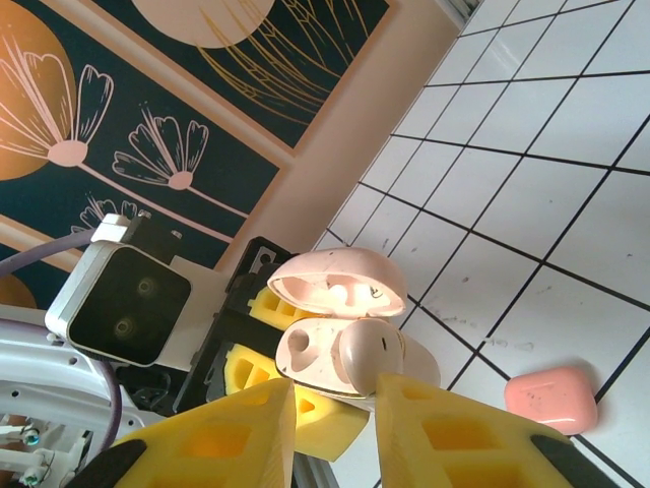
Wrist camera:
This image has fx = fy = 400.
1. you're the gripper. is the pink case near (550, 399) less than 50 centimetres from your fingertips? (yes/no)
yes
